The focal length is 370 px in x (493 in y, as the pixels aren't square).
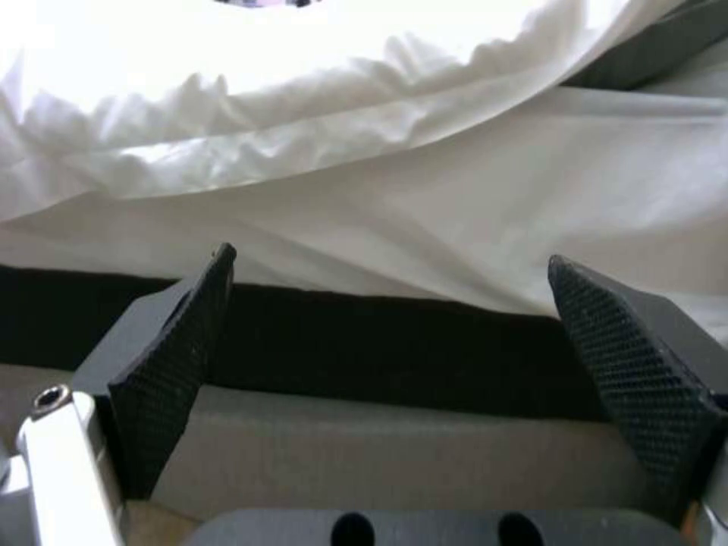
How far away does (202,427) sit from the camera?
0.511 metres

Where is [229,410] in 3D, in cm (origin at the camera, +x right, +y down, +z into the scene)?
(-18.8, 14.3, 51.1)

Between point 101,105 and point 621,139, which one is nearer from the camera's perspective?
point 101,105

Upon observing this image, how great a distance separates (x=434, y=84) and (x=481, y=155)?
0.281ft

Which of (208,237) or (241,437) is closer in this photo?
(208,237)

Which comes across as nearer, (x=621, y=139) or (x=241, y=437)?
(x=621, y=139)

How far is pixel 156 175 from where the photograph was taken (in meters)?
0.341

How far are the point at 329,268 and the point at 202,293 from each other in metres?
0.340

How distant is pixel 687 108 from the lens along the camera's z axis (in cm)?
40.5

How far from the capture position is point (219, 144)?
0.348 meters

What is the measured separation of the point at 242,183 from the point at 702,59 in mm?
558

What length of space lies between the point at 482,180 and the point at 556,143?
0.087 meters

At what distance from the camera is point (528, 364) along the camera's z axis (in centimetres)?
51.7

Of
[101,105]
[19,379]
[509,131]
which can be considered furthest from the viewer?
[19,379]

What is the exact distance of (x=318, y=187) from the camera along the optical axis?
39.6 centimetres

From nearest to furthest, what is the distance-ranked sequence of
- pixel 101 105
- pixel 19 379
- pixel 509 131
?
pixel 101 105
pixel 509 131
pixel 19 379

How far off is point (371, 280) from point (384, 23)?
0.698 ft

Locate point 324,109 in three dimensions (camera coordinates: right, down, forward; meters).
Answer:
(-0.039, -0.119, 0.357)

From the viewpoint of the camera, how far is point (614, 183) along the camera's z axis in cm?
41.9

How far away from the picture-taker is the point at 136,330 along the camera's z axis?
3.40 inches

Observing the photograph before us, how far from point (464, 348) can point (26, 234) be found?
1.781 feet

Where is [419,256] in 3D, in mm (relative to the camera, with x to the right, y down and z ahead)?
(64, -15, 435)

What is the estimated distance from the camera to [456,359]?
508 millimetres
